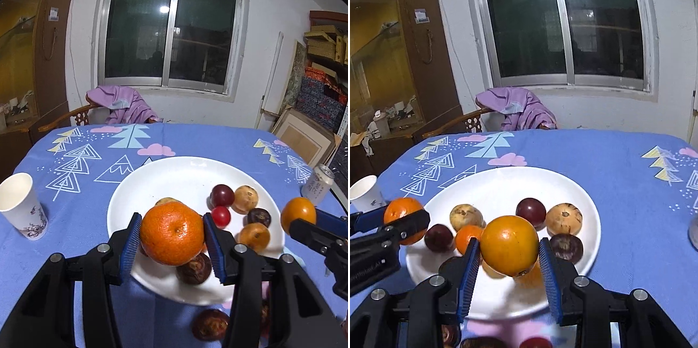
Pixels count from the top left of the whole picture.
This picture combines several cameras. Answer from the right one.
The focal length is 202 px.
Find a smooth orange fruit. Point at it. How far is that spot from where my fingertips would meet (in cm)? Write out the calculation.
Where the fingertips would meet: at (511, 248), depth ~ 12.9 cm
Smooth orange fruit: at (509, 245), depth ~ 11.2 cm
Ahead = object depth - fingertip depth = 11.2 - 12.9 = -1.7 cm
Right of the fingertips ~ -0.2 cm
Down from the fingertips ~ -0.7 cm
Total distance = sqrt(ahead**2 + right**2 + down**2) = sqrt((-1.7)**2 + (-0.2)**2 + (-0.7)**2) = 1.8 cm
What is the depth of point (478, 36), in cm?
106.5
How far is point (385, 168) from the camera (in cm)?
123.3
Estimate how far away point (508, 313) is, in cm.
15.7
